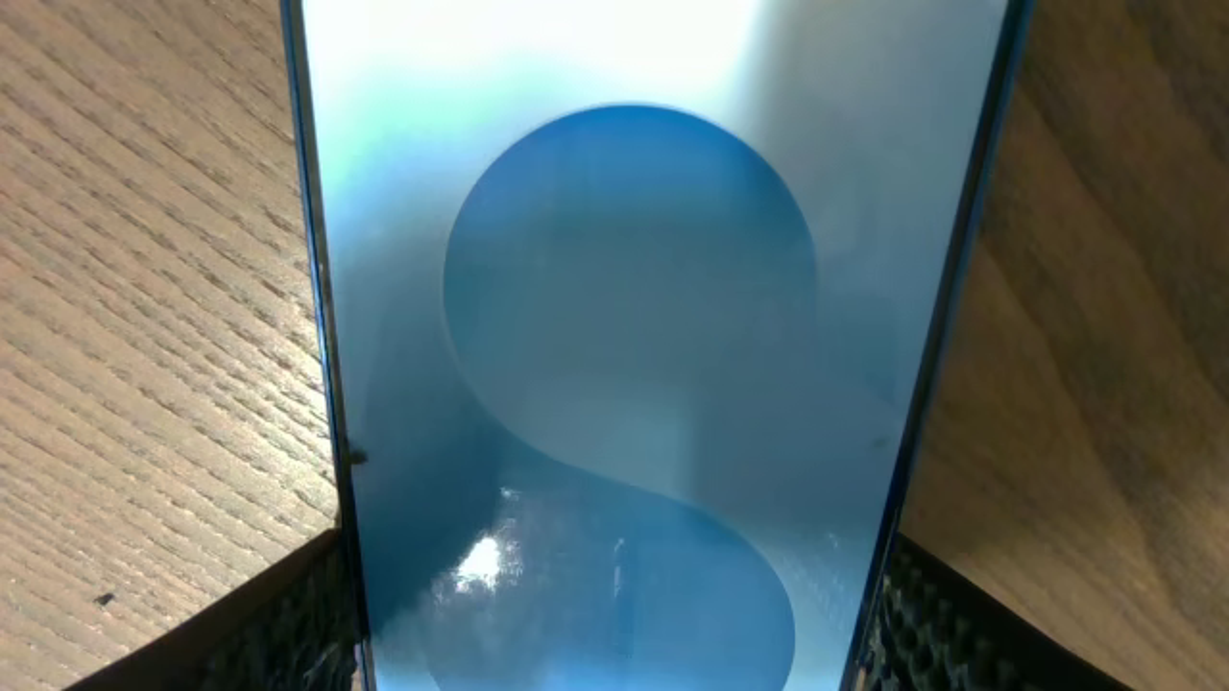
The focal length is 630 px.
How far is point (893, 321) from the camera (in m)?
0.08
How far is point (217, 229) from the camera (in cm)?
8.0
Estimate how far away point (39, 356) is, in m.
0.09
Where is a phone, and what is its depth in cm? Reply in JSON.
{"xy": [642, 190], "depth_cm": 7.5}
